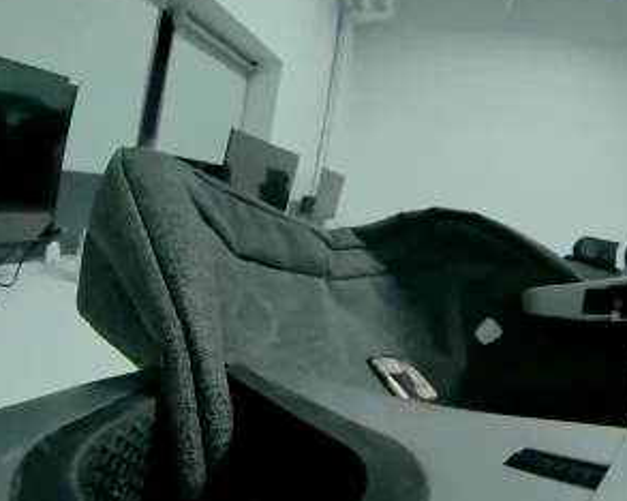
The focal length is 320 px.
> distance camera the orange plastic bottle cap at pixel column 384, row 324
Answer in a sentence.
This photo doesn't show any orange plastic bottle cap.
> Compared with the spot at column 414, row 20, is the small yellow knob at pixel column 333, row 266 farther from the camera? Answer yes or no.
There isn't a small yellow knob in this view.
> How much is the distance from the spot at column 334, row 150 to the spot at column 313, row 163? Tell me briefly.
Estimated: 0.31 metres.
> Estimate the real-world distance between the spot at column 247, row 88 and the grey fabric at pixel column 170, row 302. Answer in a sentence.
It's about 1.96 metres.
